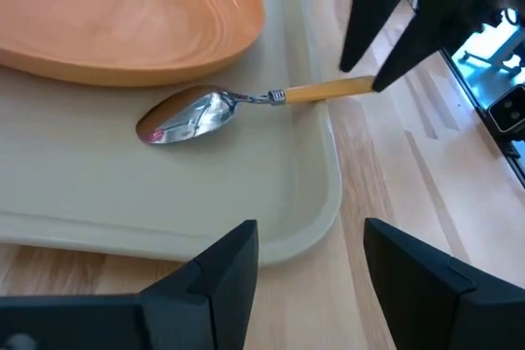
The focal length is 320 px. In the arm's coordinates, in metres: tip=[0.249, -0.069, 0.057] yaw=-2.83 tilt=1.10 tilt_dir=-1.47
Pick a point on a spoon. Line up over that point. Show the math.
Spoon: at (230, 102)
Where the gripper would land: (250, 299)
Error right in the image ≈ -0.031 m
Error up in the image ≈ 0.113 m
Image right, in the arm's axes = (cos(yaw), sin(yaw)) = (cos(-2.83), sin(-2.83)) = (-0.952, -0.307)
Image up, in the arm's axes = (-sin(yaw), cos(yaw)) = (0.307, -0.952)
Move = error right × image right + error up × image up = -0.031 × (-0.952, -0.307) + 0.113 × (0.307, -0.952) = (0.064, -0.098) m
Goal = tip + move = (0.249, -0.069) + (0.064, -0.098) = (0.313, -0.167) m
Length of the move = √(0.064² + (-0.098)²) = 0.117 m
Lined up before the move (within 0.02 m)? 0.117 ≥ 0.02, so no
